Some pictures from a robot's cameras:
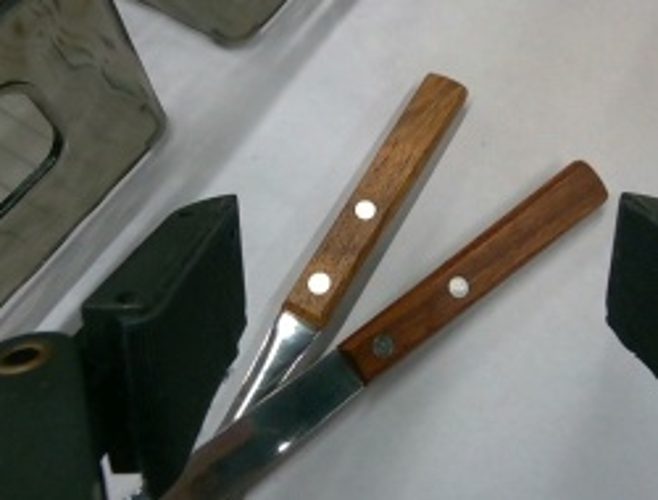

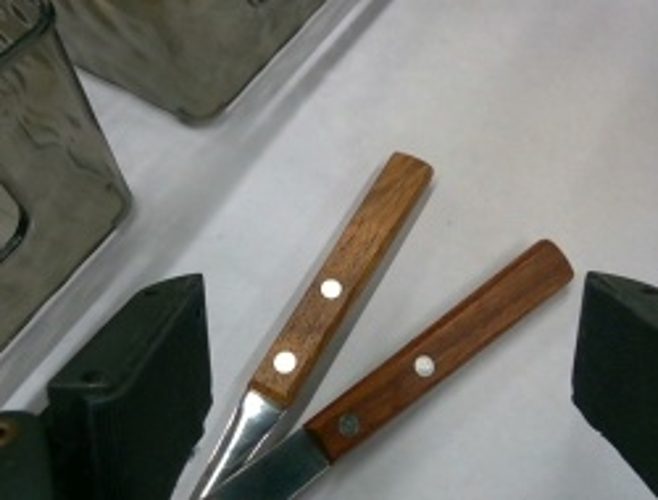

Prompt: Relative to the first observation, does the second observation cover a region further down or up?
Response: up

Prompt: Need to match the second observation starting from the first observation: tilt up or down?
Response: up

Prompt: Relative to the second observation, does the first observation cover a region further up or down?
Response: down

